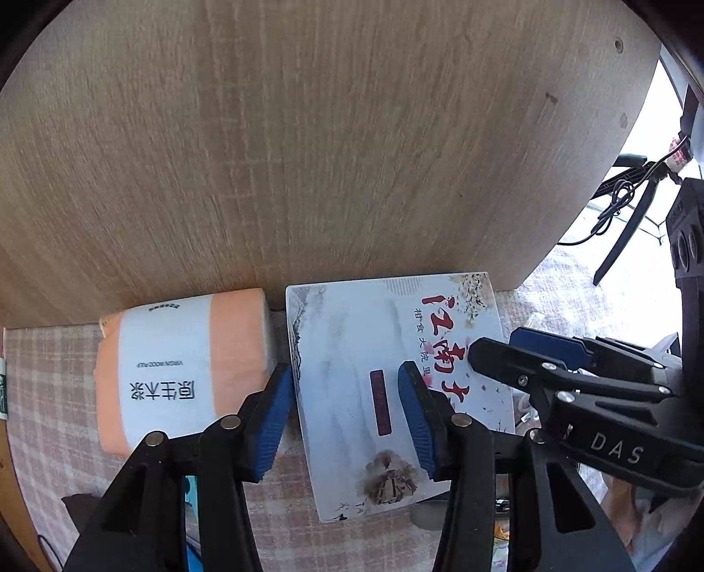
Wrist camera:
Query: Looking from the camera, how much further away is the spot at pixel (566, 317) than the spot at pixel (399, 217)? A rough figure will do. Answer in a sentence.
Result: The gap is 10 cm.
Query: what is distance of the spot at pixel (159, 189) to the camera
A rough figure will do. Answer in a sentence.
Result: It's about 9 cm away.
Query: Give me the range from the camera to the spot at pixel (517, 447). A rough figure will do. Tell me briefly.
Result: Somewhere near 6 cm.
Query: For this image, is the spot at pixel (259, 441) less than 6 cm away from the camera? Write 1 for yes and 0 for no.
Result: 0
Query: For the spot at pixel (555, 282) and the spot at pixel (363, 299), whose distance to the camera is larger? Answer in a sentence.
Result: The spot at pixel (555, 282) sits farther back.
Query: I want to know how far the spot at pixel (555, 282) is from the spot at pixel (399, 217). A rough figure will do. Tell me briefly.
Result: Straight line: 24 cm.
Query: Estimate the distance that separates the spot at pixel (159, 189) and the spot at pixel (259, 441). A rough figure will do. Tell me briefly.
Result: About 11 cm.
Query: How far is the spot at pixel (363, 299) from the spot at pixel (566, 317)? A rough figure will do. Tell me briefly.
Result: ~26 cm
